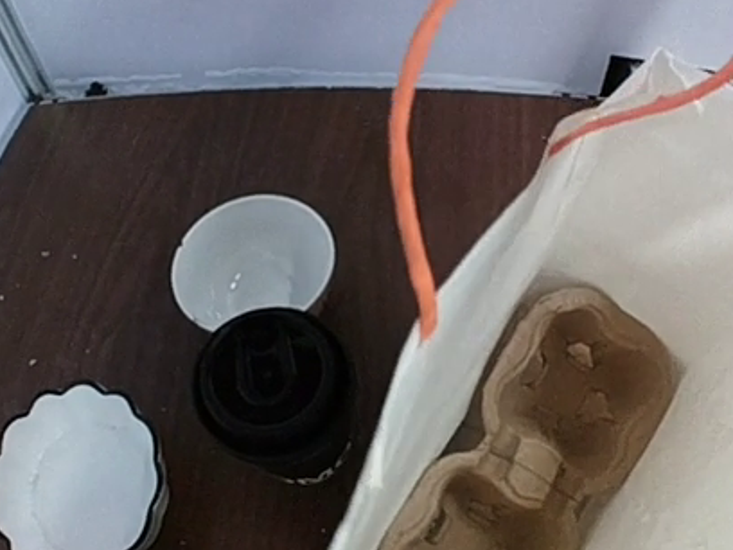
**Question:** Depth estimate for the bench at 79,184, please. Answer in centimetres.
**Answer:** 56

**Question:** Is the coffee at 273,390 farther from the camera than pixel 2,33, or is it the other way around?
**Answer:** pixel 2,33

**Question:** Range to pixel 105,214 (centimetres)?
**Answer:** 54

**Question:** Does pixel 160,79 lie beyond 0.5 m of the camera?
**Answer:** yes

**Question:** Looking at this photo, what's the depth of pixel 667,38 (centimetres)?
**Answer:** 58

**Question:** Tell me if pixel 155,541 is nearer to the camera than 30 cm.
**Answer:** no

